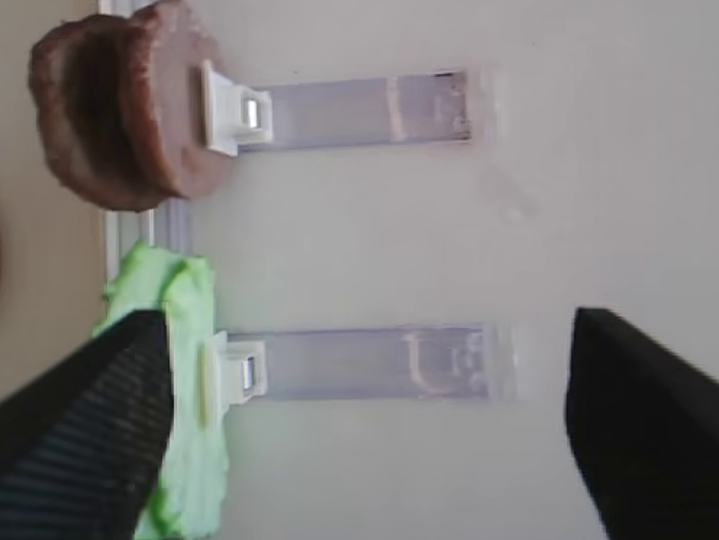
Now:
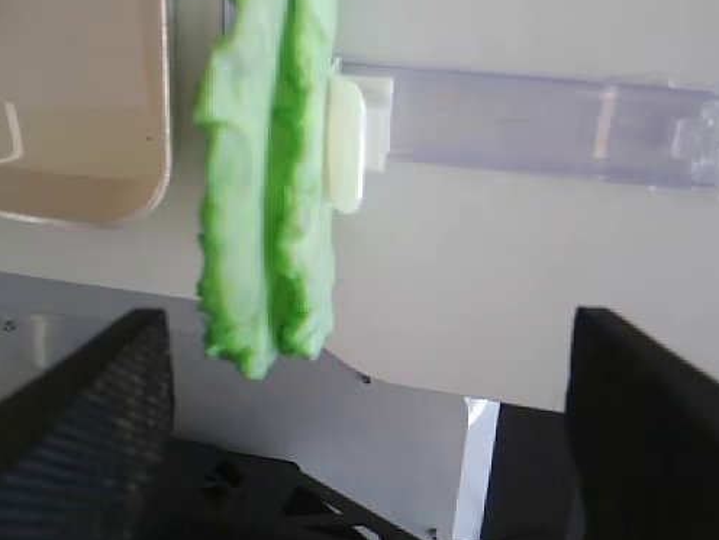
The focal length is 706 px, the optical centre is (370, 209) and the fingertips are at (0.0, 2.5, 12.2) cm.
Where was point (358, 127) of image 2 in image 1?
[218, 371]
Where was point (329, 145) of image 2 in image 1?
[199, 386]
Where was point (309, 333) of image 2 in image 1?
[179, 528]
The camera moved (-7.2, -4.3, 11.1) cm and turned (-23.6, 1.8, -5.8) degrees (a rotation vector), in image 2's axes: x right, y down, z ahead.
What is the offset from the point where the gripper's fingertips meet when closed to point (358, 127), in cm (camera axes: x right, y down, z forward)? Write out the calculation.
Match in image 1: (218, 371)
Lens distortion: small
Corrected for the turn = (218, 371) rotated by (23.6, -1.8, 5.8) degrees = (194, 59)
Parallax in x = 194 - 358 = -164 px
Pixels from centre = 194 - 370 = -176 px
Depth = (focal length * move right - pixels from centre * move ahead) / parallax = (706 * (-7.2) - (-176) * 11.1) / (-164) = (-5083.2 - (-1953.6)) / (-164) = -3129.6 / (-164) = 19.1 cm
Right of the camera = (x - centre x) * depth / focal length = (358 - 370) * 19.1 / 706 = -0.3 cm
Down from the camera = (y - centre y) * depth / focal length = (127 - 209) * 19.1 / 706 = -2.2 cm
From the fingertips = (right, down, depth) - fingertips = (-0.3, -2.2, 19.1) - (0.0, 2.5, 12.2) = (-0.3, -4.7, 6.9) cm
If I closed now, would that point be between the fingertips? no
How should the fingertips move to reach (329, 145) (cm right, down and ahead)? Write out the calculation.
Match in image 1: (199, 386)
Lens distortion: small
Corrected for the turn = (199, 386) rotated by (23.6, -1.8, 5.8) degrees = (175, 72)
Parallax in x = 175 - 329 = -154 px
Pixels from centre = 175 - 370 = -195 px
Depth = (focal length * move right - pixels from centre * move ahead) / parallax = (706 * (-7.2) - (-195) * 11.1) / (-154) = (-5083.2 - (-2164.5)) / (-154) = -2918.7 / (-154) = 19.0 cm
Right of the camera = (x - centre x) * depth / focal length = (329 - 370) * 19.0 / 706 = -1.1 cm
Down from the camera = (y - centre y) * depth / focal length = (145 - 209) * 19.0 / 706 = -1.7 cm
From the fingertips = (right, down, depth) - fingertips = (-1.1, -1.7, 19.0) - (0.0, 2.5, 12.2) = (-1.1, -4.2, 6.8) cm
If I closed now, would that point be between the fingertips? no
